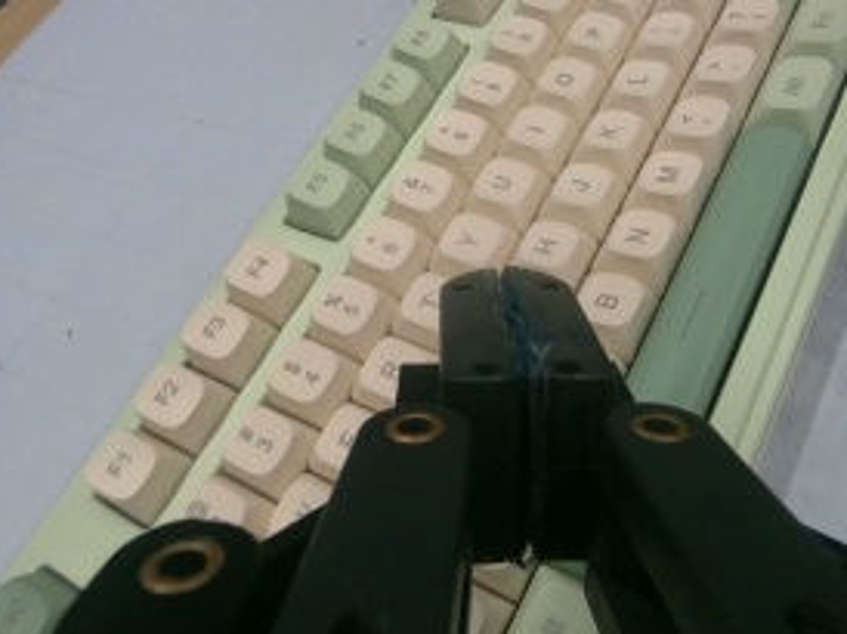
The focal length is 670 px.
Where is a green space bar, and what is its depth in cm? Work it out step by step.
Location: (693, 335)
Opposite edges: (686, 251), (761, 282)
Size in the image = sqrt((761 - 686)^2 + (282 - 251)^2) = 81 px
True size: about 1.7 cm
Distance = focal length * true size / size in the image = 670 * 1.7 / 81 = 14.1 cm
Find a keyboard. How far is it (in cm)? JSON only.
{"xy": [607, 143], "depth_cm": 16.9}
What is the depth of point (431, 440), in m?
0.08
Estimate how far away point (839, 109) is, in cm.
16.6
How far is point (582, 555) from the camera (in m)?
0.09
